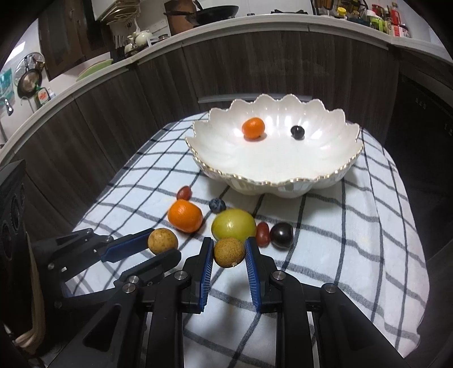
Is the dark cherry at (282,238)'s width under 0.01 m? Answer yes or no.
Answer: No
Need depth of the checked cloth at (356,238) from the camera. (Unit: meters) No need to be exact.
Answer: 0.16
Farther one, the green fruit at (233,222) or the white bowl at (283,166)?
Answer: white bowl
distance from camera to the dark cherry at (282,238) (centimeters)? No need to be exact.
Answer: 17
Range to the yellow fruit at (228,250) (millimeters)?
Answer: 108
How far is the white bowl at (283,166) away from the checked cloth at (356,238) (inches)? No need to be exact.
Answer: 6
